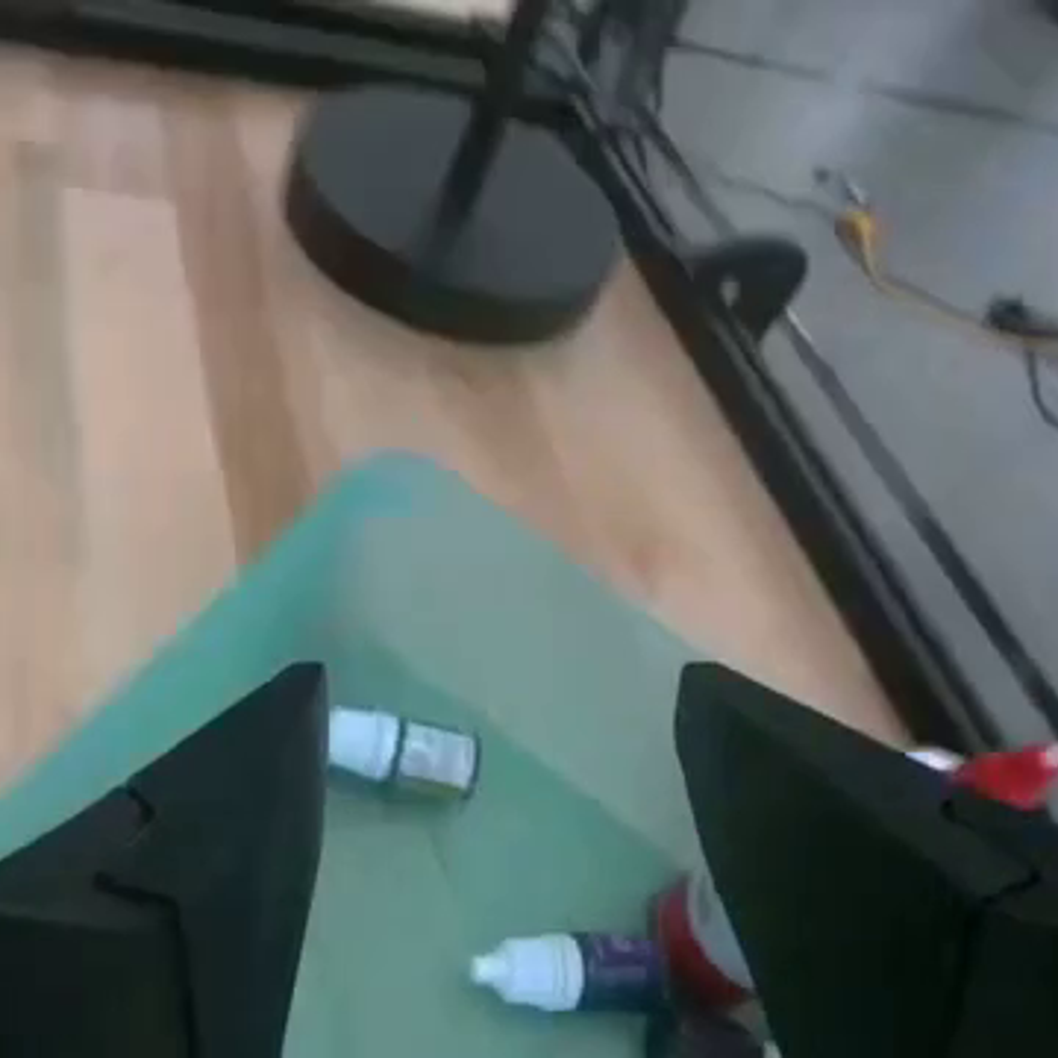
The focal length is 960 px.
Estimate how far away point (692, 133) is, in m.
2.588
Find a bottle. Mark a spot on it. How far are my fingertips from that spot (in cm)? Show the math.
Where the fingertips would meet: at (506, 696), depth ~ 10.9 cm
Bottle: at (559, 971), depth ~ 22.8 cm
Forward = object depth - fingertip depth = 22.8 - 10.9 = 11.9 cm
Right of the fingertips ~ 2.5 cm
Down from the fingertips ~ 8.6 cm
Straight-line distance = sqrt(forward**2 + right**2 + down**2) = sqrt(11.9**2 + 2.5**2 + 8.6**2) = 14.9 cm
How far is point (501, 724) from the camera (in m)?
0.282
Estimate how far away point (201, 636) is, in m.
0.202
